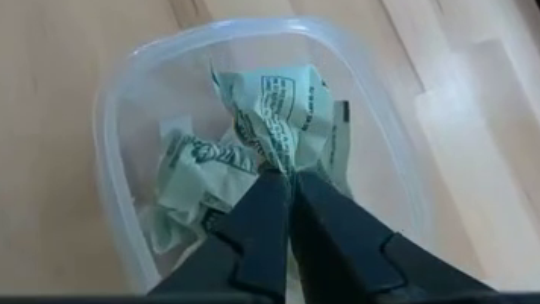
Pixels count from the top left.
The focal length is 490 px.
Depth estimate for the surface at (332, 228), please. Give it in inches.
3.1
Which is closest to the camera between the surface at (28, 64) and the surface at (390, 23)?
surface at (28, 64)
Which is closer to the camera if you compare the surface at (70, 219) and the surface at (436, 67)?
surface at (70, 219)
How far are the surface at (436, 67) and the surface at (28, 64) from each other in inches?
7.3
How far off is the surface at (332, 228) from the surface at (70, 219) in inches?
3.9
